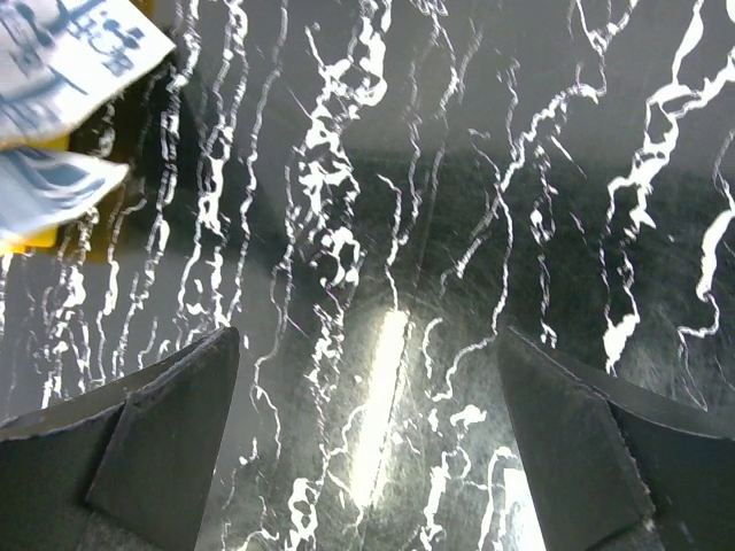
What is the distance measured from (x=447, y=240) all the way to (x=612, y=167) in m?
0.107

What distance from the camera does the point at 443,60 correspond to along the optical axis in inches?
12.07

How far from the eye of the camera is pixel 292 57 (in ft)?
1.170

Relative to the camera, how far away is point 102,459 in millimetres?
75

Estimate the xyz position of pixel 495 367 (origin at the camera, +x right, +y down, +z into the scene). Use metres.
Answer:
(0.078, 0.055, 0.285)

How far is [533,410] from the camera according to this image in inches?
4.67

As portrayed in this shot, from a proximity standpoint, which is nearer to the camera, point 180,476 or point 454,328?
point 180,476

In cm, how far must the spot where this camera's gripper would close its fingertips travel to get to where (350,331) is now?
17.8

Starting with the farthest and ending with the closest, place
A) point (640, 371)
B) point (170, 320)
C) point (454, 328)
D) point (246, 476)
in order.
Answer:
point (170, 320) → point (246, 476) → point (454, 328) → point (640, 371)

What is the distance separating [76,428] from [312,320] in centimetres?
26.9

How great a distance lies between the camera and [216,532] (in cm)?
36.9

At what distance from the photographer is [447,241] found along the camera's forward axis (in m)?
0.301

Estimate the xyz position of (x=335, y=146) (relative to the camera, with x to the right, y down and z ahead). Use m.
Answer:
(-0.027, -0.101, 0.337)

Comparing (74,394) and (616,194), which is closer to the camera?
(616,194)

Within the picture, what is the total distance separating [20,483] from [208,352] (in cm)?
6.5

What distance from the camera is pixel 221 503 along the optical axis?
36.8cm

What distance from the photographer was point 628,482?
0.075 m

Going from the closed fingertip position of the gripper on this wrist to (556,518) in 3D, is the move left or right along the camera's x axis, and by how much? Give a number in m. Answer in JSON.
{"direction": "right", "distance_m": 0.045}

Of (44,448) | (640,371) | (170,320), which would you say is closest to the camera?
(44,448)

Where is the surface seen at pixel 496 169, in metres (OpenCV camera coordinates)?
(0.080, -0.072, 0.290)

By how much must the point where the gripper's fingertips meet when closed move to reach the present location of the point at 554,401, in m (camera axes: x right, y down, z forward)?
(0.044, 0.009, -0.045)

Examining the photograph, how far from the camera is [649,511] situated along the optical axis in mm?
70

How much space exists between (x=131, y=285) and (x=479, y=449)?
339 mm

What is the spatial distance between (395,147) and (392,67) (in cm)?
5.9

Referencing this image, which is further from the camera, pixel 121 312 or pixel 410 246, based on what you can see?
pixel 121 312

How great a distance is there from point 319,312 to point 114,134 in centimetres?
29.0

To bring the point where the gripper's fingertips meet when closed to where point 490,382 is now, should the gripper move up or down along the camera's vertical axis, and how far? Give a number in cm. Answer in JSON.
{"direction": "down", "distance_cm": 4.6}
